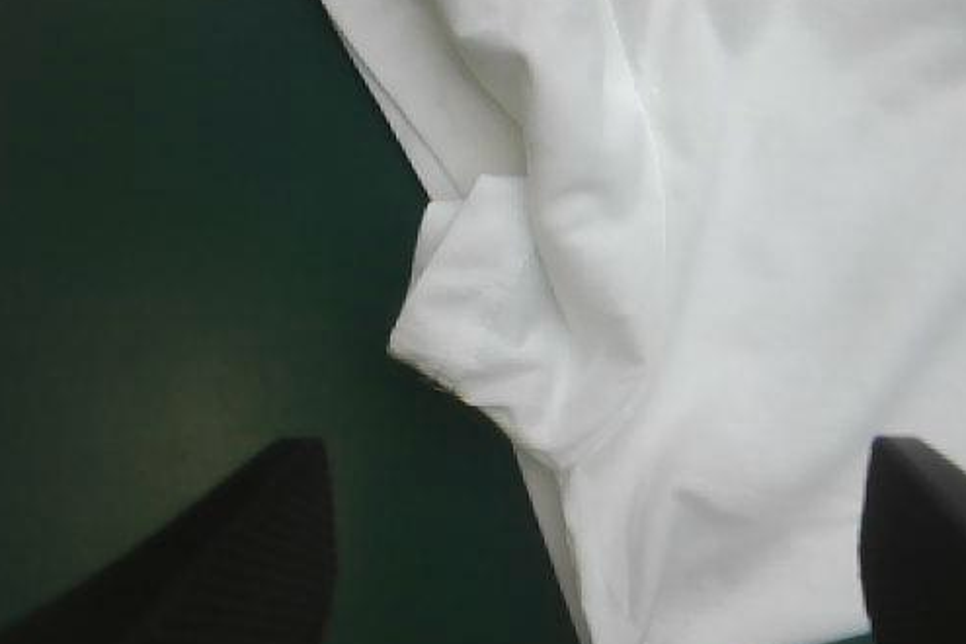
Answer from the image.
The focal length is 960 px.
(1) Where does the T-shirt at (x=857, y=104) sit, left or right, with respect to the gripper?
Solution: right
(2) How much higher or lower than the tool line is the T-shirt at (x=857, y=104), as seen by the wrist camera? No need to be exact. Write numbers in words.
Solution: ten millimetres up
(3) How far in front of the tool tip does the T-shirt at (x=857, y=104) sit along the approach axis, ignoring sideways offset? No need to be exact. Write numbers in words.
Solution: one hundred eighty-eight millimetres
